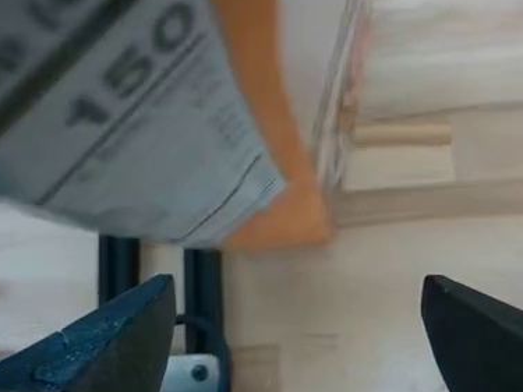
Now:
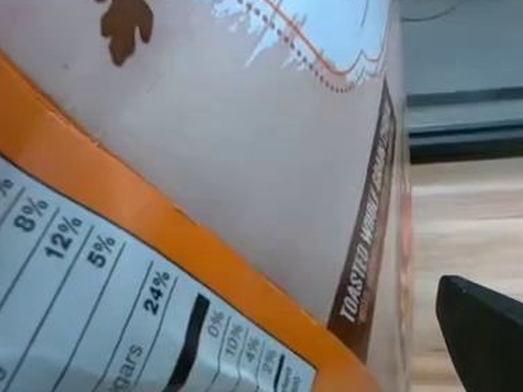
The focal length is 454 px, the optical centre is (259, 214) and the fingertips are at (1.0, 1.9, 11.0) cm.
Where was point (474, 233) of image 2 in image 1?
[422, 9]
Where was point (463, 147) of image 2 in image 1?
out of view
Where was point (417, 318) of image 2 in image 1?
[365, 94]
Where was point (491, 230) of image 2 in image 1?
[437, 5]
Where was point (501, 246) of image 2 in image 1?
[443, 21]
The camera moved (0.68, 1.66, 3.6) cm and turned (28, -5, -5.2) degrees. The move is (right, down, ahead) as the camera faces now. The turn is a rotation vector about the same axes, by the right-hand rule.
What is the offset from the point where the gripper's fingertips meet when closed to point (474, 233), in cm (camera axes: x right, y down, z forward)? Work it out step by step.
Match in image 1: (422, 9)
Lens distortion: small, but the point shifts too little to triangulate reliably
Estimated depth: about 28.3 cm
Right of the camera: about 13.6 cm
Down from the camera: about 1.2 cm
From the fingertips = (right, down, depth) - fingertips = (13.6, 1.2, 28.3) - (1.0, 1.9, 11.0) = (12.6, -0.7, 17.3) cm
If I closed now, would that point be between the fingertips? no
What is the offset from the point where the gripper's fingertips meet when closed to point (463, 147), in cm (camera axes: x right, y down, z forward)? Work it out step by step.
Match in image 1: out of view, so can't triangulate
Estimated depth: about 32.3 cm
Right of the camera: about 14.7 cm
Down from the camera: about -4.9 cm
From the fingertips = (right, down, depth) - fingertips = (14.7, -4.9, 32.3) - (1.0, 1.9, 11.0) = (13.7, -6.8, 21.3) cm
If I closed now, would that point be between the fingertips? no
